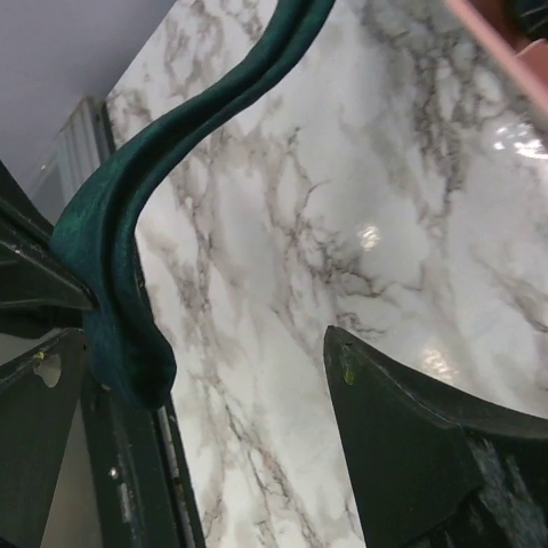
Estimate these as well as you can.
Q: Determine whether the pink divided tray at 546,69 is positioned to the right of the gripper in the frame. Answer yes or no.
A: yes
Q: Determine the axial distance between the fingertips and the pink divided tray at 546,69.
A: 9.8 cm
